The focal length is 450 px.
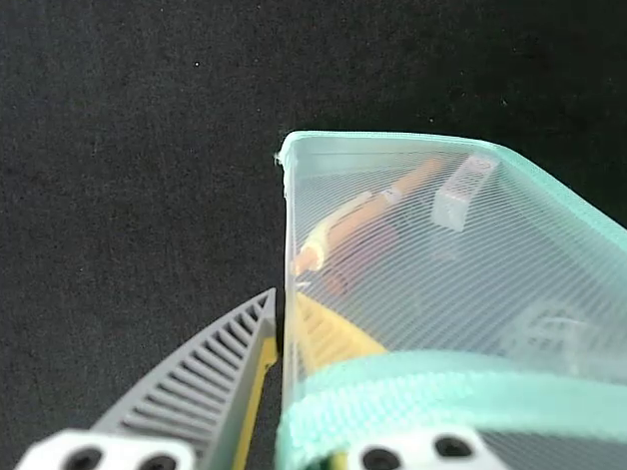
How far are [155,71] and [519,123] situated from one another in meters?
0.199

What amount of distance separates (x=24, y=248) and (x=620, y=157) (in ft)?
1.111

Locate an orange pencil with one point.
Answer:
(365,211)

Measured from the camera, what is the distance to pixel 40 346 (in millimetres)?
268

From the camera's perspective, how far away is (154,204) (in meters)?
0.255

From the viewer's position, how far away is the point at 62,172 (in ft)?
0.825

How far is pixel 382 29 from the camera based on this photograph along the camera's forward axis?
24.1 cm

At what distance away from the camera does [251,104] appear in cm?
24.6

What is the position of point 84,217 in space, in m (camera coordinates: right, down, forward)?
(-0.130, -0.010, 0.256)

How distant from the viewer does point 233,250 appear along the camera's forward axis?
0.260 meters

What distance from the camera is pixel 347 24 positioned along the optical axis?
24.1cm

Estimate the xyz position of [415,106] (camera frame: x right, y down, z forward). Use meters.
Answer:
(0.056, -0.070, 0.248)

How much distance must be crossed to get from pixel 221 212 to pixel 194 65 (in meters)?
0.080

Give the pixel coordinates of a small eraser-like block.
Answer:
(462, 192)

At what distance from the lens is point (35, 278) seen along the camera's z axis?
10.28 inches

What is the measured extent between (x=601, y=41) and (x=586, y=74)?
0.061ft
